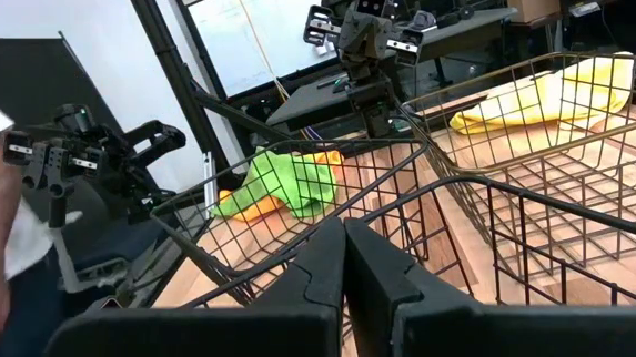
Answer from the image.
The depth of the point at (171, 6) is 3343 mm.
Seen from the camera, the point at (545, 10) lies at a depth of 2370 mm.
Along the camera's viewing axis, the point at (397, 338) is 60 mm out.
